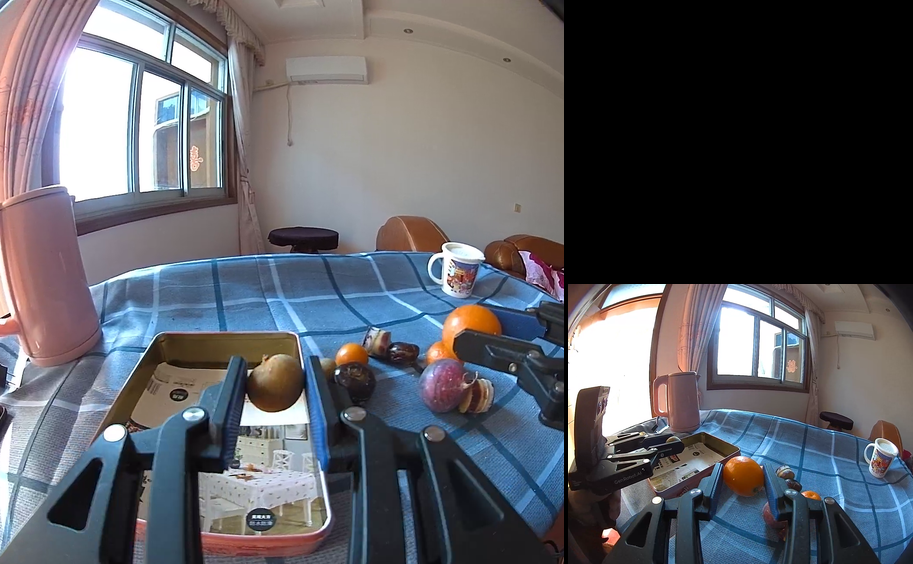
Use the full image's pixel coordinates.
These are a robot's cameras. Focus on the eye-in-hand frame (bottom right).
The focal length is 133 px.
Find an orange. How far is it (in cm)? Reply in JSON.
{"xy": [743, 476], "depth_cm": 10.2}
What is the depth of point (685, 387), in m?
0.438
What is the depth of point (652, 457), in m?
0.127
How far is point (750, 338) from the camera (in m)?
1.329
